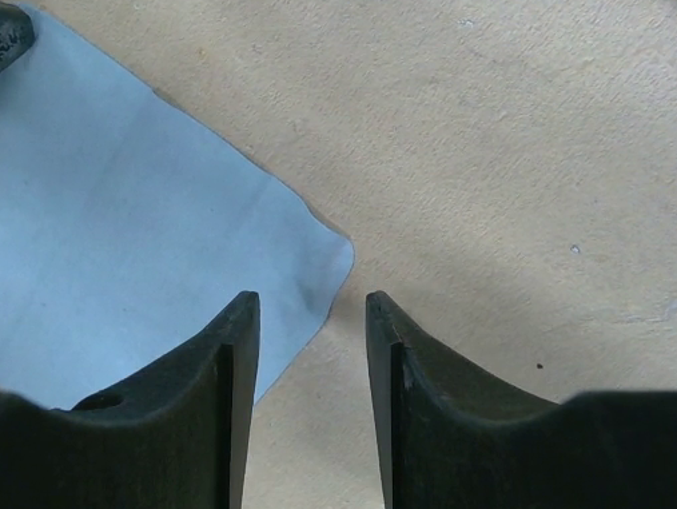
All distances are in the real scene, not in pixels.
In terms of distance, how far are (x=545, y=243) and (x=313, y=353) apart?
0.267ft

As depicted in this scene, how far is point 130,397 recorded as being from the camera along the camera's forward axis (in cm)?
7.3

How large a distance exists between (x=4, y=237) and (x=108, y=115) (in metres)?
0.06

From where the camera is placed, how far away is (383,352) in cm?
11.3

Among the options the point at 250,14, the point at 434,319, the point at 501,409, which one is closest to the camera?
the point at 501,409

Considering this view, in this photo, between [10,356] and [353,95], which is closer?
[353,95]

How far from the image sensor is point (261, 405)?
0.19 metres

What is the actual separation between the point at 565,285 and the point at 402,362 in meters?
0.09

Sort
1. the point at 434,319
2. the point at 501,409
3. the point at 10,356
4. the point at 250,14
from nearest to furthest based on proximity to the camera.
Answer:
the point at 501,409
the point at 250,14
the point at 434,319
the point at 10,356

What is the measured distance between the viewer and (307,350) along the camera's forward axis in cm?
17.8

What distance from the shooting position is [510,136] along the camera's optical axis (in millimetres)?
148

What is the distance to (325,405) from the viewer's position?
0.604 feet

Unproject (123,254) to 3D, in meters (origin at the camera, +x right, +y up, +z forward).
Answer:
(-0.074, 0.000, 0.177)

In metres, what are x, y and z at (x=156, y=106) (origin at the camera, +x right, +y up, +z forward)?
(-0.056, 0.046, 0.159)

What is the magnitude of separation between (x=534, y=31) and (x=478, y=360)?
0.10 m

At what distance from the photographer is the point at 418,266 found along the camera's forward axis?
0.16m

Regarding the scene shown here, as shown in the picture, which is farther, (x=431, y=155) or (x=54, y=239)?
(x=54, y=239)

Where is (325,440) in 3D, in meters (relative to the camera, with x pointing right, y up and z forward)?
(-0.005, -0.067, 0.189)

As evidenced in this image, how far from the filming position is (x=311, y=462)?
193 mm

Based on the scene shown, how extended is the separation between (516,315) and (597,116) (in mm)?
62

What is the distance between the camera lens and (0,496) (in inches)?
1.33

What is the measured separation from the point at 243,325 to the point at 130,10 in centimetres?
10.4
